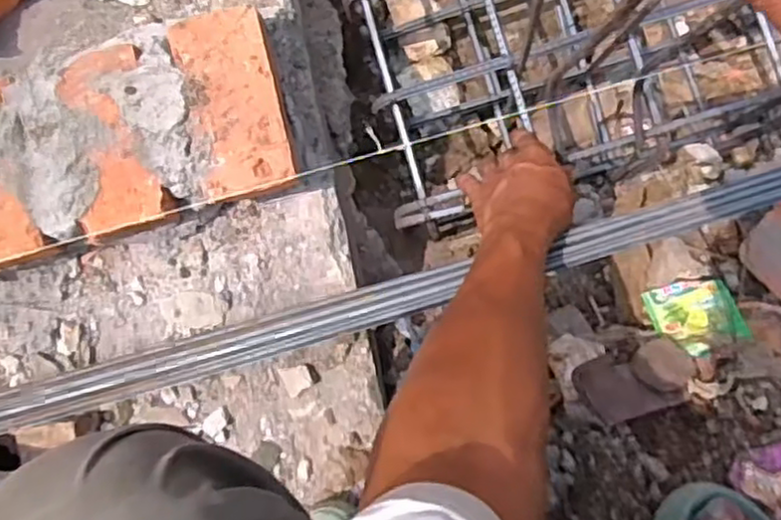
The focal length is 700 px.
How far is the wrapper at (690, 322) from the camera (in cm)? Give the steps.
Opposite edges: (655, 329), (735, 300)
Physical size ≈ 8.2 cm
Apparent size = sqrt((735 - 655)^2 + (329 - 300)^2) = 85 px
Distance = focal length * physical size / apparent size = 700 * 8.2 / 85 = 67.5 cm
